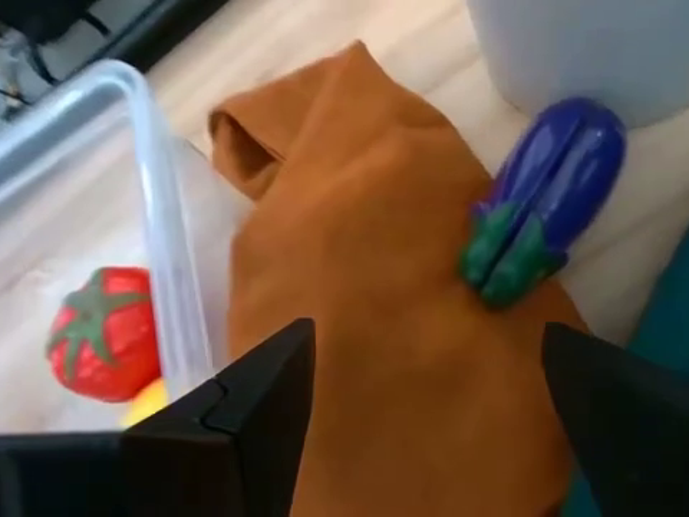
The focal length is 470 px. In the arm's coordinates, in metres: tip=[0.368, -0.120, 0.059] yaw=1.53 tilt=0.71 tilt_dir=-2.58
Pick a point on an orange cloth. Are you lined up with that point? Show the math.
Orange cloth: at (372, 287)
Spot straight below the gripper: (457, 345)
Error right in the image ~ -0.021 m
Error up in the image ~ 0.016 m
Image right, in the arm's axes = (cos(yaw), sin(yaw)) = (cos(1.53), sin(1.53)) = (0.041, 0.999)
Image up, in the arm's axes = (-sin(yaw), cos(yaw)) = (-0.999, 0.041)
Move = error right * image right + error up * image up = -0.021 * (0.041, 0.999) + 0.016 * (-0.999, 0.041) = (-0.017, -0.020) m
New position = tip + move = (0.368, -0.120) + (-0.017, -0.020) = (0.351, -0.140) m
Length of the move = sqrt((-0.017)**2 + (-0.020)**2) = 0.026 m
Lined up (within 0.02 m)? 0.026 >= 0.02, so no
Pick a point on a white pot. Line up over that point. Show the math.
White pot: at (600, 42)
Spot straight below the gripper: (457, 345)
Error right in the image ~ 0.044 m
Error up in the image ~ 0.080 m
Image right, in the arm's axes = (cos(yaw), sin(yaw)) = (cos(1.53), sin(1.53)) = (0.041, 0.999)
Image up, in the arm's axes = (-sin(yaw), cos(yaw)) = (-0.999, 0.041)
Move = error right * image right + error up * image up = 0.044 * (0.041, 0.999) + 0.080 * (-0.999, 0.041) = (-0.078, 0.047) m
New position = tip + move = (0.368, -0.120) + (-0.078, 0.047) = (0.290, -0.073) m
Length of the move = sqrt((-0.078)**2 + 0.047**2) = 0.091 m
Lined up before the move (within 0.02 m)? 0.091 >= 0.02, so no
